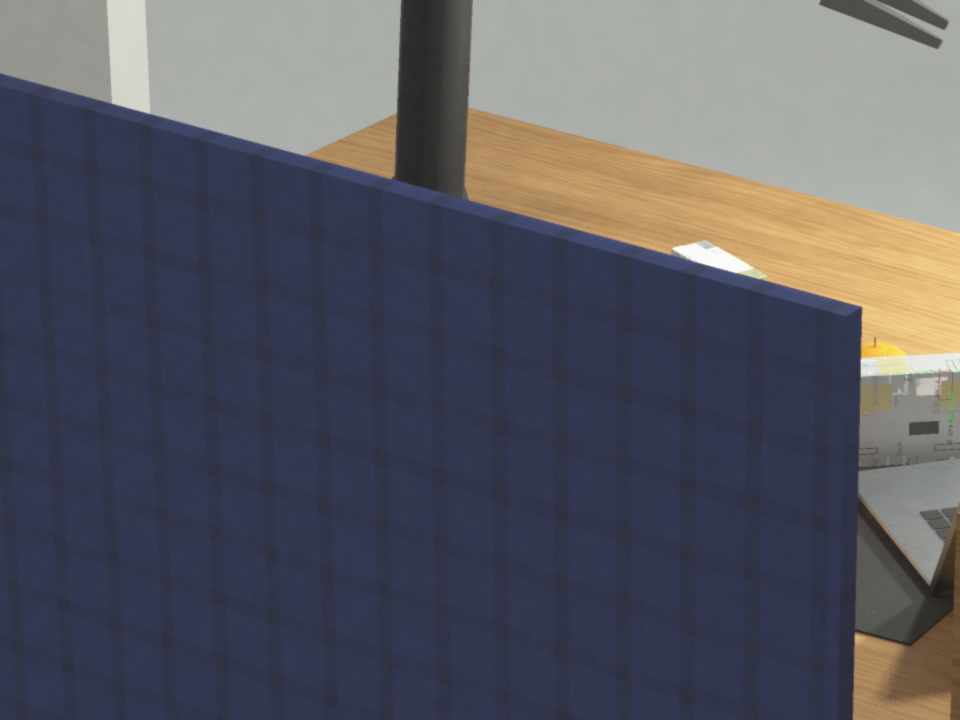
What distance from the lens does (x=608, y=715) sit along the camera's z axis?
3.215 metres

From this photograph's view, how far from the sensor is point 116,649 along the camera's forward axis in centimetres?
352.5

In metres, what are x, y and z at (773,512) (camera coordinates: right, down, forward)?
(0.203, 0.105, 3.054)

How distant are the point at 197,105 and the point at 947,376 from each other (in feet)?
10.060

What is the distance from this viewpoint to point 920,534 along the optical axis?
12.255 ft

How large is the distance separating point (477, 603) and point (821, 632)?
309 mm

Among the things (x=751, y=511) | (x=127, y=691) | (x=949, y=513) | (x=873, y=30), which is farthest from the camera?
(x=873, y=30)

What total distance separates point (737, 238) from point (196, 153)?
1195 mm

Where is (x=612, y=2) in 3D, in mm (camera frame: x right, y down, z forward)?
(215, -581, 7193)

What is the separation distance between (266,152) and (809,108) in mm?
3548

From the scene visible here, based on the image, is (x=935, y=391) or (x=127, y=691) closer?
(x=127, y=691)

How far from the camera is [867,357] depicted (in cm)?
393.4

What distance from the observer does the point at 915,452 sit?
152.98 inches

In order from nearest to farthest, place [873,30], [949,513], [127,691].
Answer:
[127,691] < [949,513] < [873,30]

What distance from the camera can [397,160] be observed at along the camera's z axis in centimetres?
398.9

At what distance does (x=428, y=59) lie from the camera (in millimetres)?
3928

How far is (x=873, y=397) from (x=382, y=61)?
10.399ft

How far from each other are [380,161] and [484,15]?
2.577 metres

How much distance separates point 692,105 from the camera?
265.76 inches

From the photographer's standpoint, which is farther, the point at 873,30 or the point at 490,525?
the point at 873,30

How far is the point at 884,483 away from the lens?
3828mm

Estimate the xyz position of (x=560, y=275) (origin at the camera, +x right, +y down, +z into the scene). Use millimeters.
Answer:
(56, -59, 3103)

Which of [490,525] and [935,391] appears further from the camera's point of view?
[935,391]
